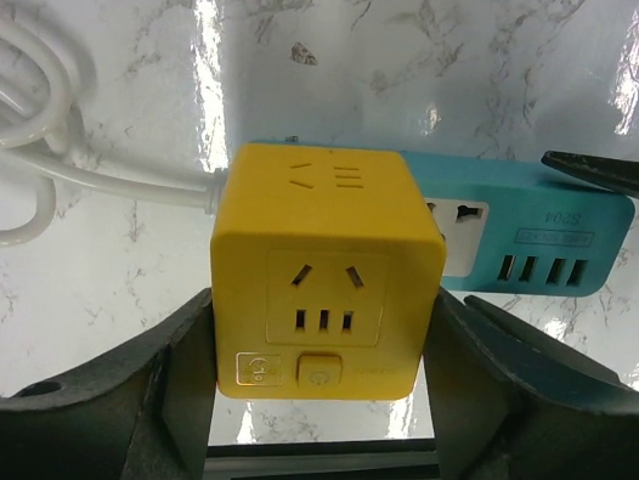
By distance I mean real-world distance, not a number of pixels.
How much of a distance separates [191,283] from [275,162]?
0.105 metres

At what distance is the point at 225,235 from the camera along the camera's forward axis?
112 mm

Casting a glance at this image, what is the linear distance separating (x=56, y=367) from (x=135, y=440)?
0.201 m

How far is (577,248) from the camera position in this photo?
191mm

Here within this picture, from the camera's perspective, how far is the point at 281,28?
0.177 metres

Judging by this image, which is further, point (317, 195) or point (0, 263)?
point (0, 263)

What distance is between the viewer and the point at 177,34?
0.176 m

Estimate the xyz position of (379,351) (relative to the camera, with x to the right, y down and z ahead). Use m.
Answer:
(0.017, 0.031, 0.132)

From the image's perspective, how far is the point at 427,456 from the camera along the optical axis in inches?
11.78

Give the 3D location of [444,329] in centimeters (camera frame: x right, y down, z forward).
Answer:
(3.2, 2.3, 12.1)

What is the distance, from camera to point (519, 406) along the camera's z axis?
74mm

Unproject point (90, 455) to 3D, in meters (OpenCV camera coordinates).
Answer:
(-0.031, 0.029, 0.065)

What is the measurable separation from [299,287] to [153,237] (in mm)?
118

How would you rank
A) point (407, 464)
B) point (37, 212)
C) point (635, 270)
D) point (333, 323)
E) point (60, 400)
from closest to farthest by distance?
1. point (60, 400)
2. point (333, 323)
3. point (37, 212)
4. point (635, 270)
5. point (407, 464)

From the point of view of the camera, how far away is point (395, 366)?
0.136 meters

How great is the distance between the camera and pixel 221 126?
19.3 cm

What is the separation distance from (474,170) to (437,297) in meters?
0.078

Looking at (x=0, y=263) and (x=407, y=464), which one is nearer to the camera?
(x=0, y=263)

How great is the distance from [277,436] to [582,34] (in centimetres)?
25.4

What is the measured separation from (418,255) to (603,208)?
0.110 metres

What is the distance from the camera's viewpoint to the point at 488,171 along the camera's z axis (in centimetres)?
18.8

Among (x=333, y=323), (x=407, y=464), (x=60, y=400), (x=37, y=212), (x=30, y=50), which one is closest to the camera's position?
(x=60, y=400)

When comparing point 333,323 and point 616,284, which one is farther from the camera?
point 616,284
